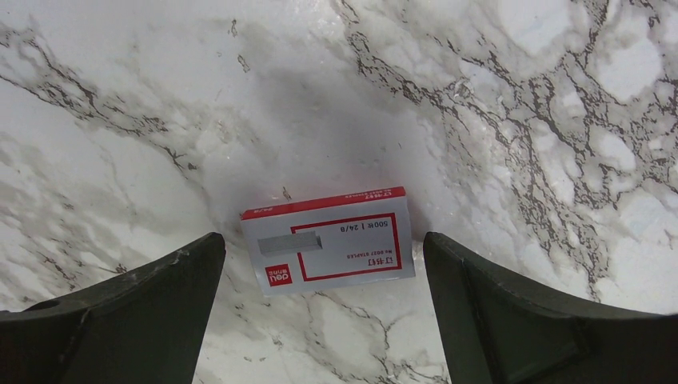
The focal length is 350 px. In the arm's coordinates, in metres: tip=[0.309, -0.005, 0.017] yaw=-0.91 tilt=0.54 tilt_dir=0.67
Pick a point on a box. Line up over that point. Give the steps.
Box: at (330, 242)
Going straight down, the gripper lands at: (325, 239)
Gap right in the picture ≈ 0.003 m
Gap up in the picture ≈ 0.002 m
Picture right, in the arm's axes = (cos(yaw), sin(yaw)) = (cos(-0.91), sin(-0.91)) = (0.614, -0.790)
Picture up, in the arm's axes = (-sin(yaw), cos(yaw)) = (0.790, 0.614)
Move = gap right · picture right + gap up · picture up = 0.003 · (0.614, -0.790) + 0.002 · (0.790, 0.614) = (0.003, -0.001) m
Target = tip + move = (0.309, -0.005) + (0.003, -0.001) = (0.312, -0.006) m
Distance to move = √(0.003² + (-0.001)²) = 0.003 m
Lined up to begin with (within 0.02 m)? 0.003 < 0.02, so yes
